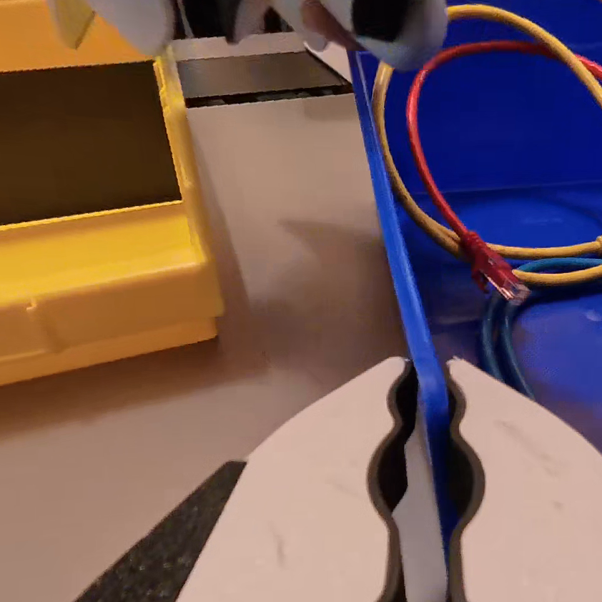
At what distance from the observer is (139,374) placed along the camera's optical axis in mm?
270

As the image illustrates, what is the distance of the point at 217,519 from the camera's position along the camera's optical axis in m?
0.083

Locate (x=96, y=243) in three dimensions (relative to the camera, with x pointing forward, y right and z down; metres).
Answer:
(0.358, -0.104, -0.025)

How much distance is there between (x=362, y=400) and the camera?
107mm

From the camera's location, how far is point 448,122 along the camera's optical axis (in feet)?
1.090

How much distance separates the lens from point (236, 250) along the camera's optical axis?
34.3 centimetres

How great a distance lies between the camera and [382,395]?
10.8 cm

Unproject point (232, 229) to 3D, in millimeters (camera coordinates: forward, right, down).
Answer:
(362, -34, -36)

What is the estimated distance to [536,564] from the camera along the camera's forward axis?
66mm

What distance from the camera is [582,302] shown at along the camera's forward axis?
0.846 ft

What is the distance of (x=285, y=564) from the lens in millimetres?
73
